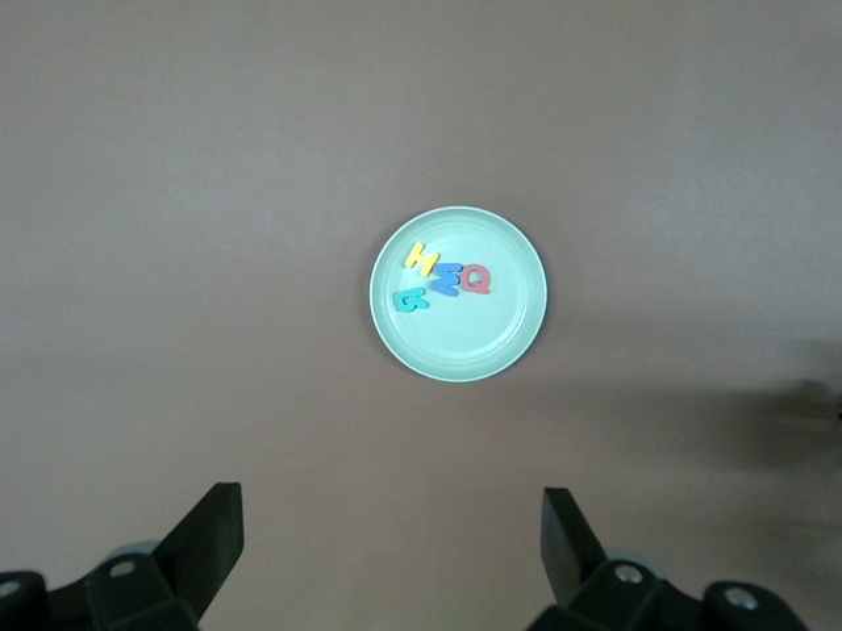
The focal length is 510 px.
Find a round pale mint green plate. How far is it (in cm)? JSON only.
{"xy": [469, 335], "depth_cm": 60.2}
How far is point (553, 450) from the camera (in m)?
0.624
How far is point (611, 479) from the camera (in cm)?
62.6
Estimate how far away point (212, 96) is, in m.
0.584
